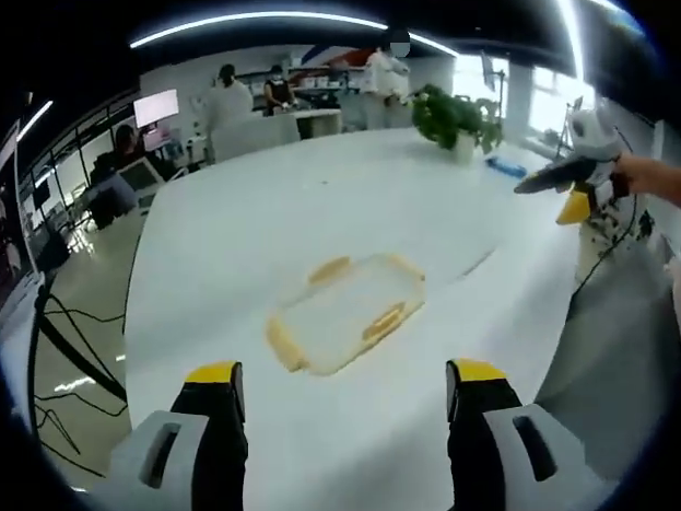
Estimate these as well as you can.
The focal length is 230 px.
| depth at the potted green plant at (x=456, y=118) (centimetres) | 62 |
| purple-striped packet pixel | Purple-striped packet not visible |
